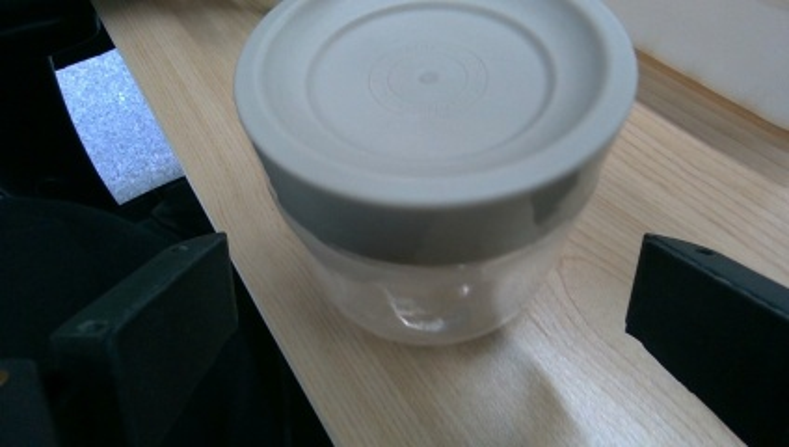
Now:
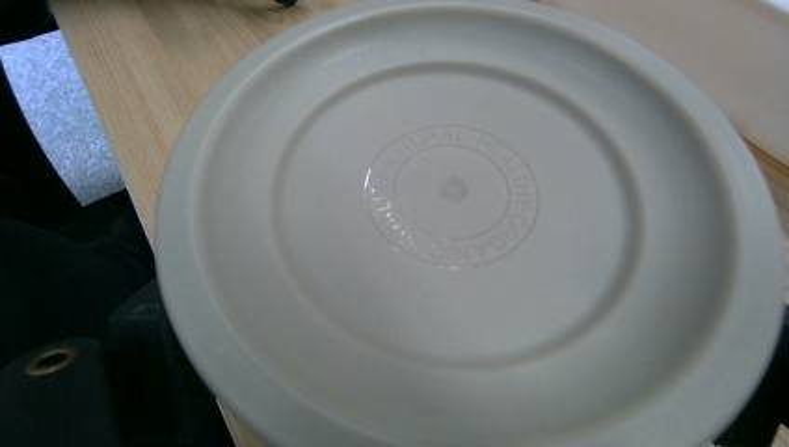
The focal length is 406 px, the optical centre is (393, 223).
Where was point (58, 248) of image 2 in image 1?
[112, 222]
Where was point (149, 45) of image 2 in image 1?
[186, 44]
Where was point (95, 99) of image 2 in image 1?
[144, 89]
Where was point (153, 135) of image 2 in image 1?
[194, 113]
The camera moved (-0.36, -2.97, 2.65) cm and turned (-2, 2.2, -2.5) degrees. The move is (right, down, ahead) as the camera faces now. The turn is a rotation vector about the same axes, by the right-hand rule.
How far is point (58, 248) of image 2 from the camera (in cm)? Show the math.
In image 1: (112, 222)
Lens distortion: small
With the camera's turn undone = (112, 222) rotated by (2, -2.2, 2.5) degrees = (89, 195)
Shift in y = 195 - 248 = -53 px
Pixels from centre = 195 - 223 = -28 px
Depth = (focal length · move down - pixels from centre · move ahead) / shift = (406 · (-2.97) - (-28) · 2.65) / (-53) = (-1205.82 - (-74.2)) / (-53) = -1131.62 / (-53) = 21.4 cm
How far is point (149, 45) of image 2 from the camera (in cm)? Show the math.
In image 1: (186, 44)
Lens distortion: small
With the camera's turn undone = (186, 44) rotated by (2, -2.2, 2.5) degrees = (171, 13)
Shift in y = 13 - 45 = -32 px
Pixels from centre = 13 - 223 = -210 px
Depth = (focal length · move down - pixels from centre · move ahead) / shift = (406 · (-2.97) - (-210) · 2.65) / (-32) = (-1205.82 - (-556.5)) / (-32) = -649.32 / (-32) = 20.3 cm
